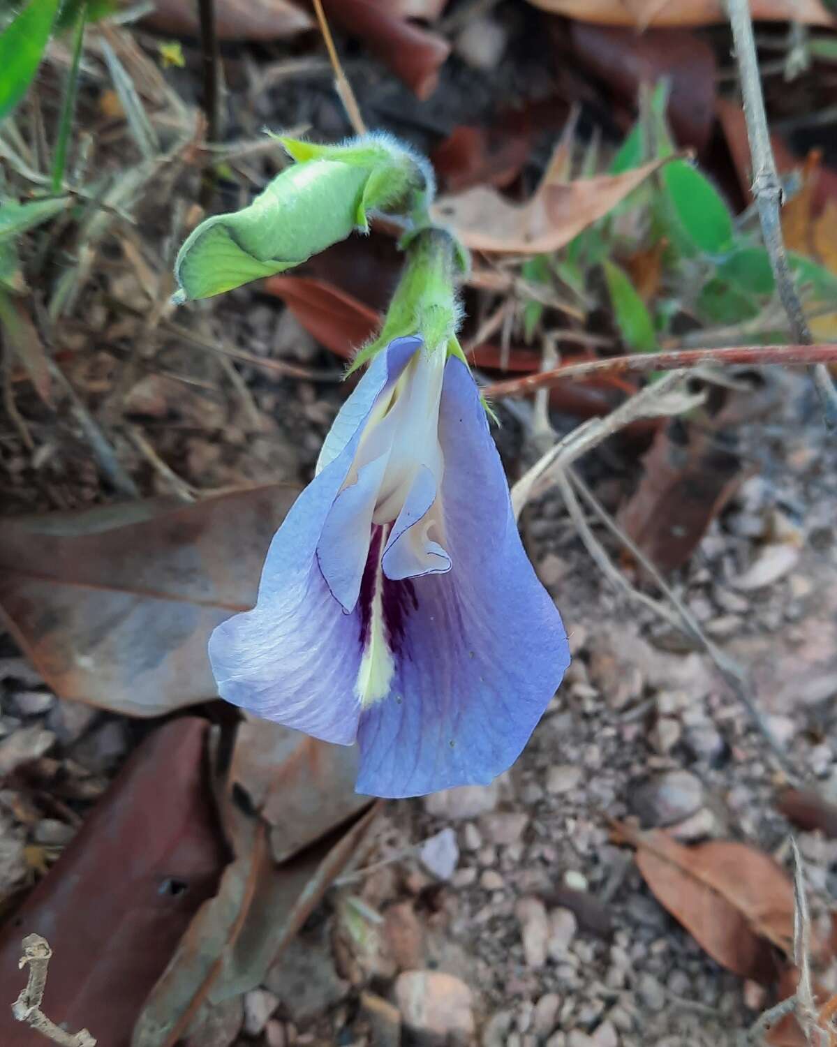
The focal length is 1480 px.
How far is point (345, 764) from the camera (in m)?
0.188
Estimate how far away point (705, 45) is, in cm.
25.1
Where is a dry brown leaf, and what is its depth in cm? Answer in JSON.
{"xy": [537, 215], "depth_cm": 22.3}
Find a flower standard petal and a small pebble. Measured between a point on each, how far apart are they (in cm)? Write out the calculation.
Flower standard petal: pixel (464, 632), depth ≈ 16.3 cm
Small pebble: pixel (667, 798), depth ≈ 20.7 cm
Gap across the image ≈ 4.0 cm
Depth gap = 20.7 - 16.3 = 4.4 cm
Distance = sqrt(gap across the image^2 + depth gap^2) = sqrt(4.0^2 + 4.4^2) = 5.9 cm
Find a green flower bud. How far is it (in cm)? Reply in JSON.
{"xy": [301, 213], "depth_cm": 14.8}
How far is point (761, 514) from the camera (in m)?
0.235
